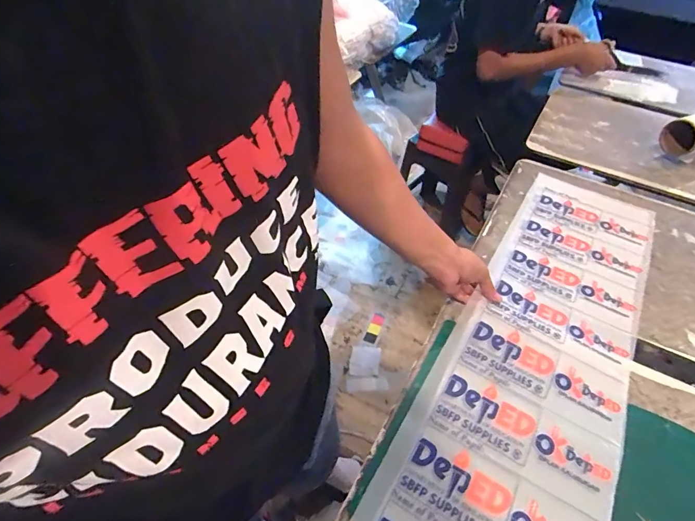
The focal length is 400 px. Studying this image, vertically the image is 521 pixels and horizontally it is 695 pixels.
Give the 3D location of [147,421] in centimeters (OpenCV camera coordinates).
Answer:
(-10.7, 8.7, 22.5)

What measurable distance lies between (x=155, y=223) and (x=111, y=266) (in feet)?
0.096

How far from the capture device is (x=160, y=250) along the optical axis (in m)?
0.207

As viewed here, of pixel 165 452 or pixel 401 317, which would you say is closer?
pixel 165 452

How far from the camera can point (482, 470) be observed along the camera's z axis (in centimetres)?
47.4

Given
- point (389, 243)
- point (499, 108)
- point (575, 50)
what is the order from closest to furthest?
1. point (389, 243)
2. point (575, 50)
3. point (499, 108)

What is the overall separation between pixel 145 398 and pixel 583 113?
1270 millimetres

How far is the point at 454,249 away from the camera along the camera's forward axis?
564 millimetres

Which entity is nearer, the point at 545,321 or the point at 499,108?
the point at 545,321

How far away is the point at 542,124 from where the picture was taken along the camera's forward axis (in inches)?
40.86

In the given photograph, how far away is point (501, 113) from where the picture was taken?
139.3cm

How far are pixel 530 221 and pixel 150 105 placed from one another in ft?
2.460

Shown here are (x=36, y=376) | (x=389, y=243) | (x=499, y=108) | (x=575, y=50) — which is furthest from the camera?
(x=499, y=108)

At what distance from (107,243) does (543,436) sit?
0.522 metres

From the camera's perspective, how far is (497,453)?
0.486m

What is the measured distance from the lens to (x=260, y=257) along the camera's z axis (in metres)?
0.263

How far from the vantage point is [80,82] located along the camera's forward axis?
0.509 feet

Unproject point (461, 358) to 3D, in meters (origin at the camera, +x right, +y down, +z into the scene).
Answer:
(0.166, 0.142, 0.570)

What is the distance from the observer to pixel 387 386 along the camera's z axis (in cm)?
137.2

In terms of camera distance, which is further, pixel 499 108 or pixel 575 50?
pixel 499 108

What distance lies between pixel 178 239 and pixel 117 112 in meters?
0.062

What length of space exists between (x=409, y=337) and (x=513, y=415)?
3.275ft

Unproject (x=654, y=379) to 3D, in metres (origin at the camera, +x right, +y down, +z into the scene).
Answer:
(0.445, 0.173, 0.552)
